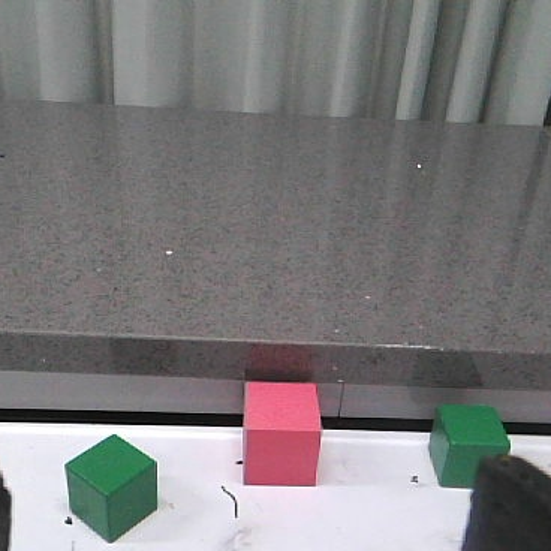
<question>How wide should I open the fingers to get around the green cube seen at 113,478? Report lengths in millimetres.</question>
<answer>69</answer>
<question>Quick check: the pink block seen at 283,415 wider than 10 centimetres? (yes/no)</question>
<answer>No.</answer>
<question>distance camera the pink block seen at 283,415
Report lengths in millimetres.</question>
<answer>579</answer>
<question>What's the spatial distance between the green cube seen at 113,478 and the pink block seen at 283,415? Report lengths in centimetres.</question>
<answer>14.0</answer>
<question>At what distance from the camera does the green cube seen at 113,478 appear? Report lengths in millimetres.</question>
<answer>529</answer>
